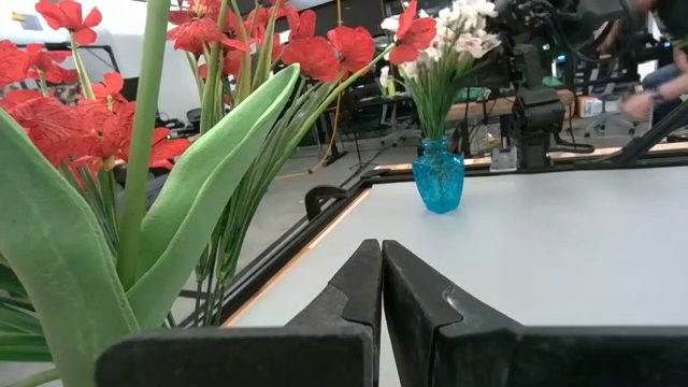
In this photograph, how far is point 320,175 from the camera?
4.275 meters

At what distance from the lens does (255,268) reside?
0.511m

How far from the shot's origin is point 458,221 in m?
0.556

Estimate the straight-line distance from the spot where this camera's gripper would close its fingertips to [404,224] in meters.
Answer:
0.490

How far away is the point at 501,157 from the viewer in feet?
2.540

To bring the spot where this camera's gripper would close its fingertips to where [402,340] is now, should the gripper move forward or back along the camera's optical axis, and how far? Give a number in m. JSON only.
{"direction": "back", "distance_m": 0.030}

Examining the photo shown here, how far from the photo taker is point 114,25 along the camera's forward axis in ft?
12.427

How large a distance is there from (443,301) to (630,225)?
518 millimetres

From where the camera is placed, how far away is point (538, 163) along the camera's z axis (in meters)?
0.682

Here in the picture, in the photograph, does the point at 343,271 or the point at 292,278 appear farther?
the point at 292,278

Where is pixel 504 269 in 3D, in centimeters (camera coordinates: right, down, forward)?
(18.7, 8.6, 41.4)

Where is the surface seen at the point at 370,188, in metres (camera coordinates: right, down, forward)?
(0.052, -0.019, 0.805)

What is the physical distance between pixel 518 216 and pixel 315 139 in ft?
16.093

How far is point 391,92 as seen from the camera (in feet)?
14.536

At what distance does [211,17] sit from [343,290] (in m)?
0.154

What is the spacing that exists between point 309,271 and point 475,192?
35.3 cm

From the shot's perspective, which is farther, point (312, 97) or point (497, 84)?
point (497, 84)

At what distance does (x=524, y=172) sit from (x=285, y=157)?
63.2cm

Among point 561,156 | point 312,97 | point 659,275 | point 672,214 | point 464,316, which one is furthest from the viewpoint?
point 561,156

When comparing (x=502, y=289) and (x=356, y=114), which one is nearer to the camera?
(x=502, y=289)

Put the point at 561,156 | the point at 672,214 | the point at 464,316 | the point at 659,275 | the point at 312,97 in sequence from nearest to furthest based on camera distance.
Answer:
the point at 464,316 < the point at 312,97 < the point at 659,275 < the point at 672,214 < the point at 561,156

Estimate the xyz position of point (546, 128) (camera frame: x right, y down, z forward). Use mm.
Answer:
(378, -130, 657)

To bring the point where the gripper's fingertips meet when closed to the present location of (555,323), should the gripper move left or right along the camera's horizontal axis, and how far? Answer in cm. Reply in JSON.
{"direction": "right", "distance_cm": 18.3}

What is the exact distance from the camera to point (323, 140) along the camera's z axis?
523.6 centimetres

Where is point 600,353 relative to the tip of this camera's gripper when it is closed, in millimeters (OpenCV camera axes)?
(16, -3, -74)

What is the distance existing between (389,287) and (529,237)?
1.474 ft

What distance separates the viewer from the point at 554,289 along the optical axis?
14.32 inches
